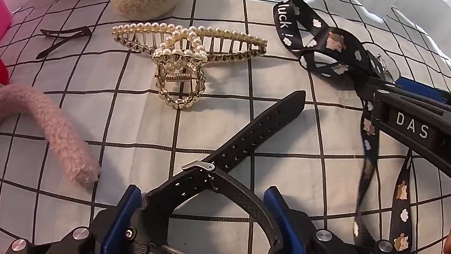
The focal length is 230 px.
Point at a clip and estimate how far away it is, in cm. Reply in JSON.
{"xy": [181, 58], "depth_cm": 12.2}
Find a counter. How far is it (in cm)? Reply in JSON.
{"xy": [277, 143], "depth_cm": 13.5}
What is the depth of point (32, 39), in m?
0.19
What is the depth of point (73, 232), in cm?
7.1
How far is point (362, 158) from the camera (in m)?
0.13
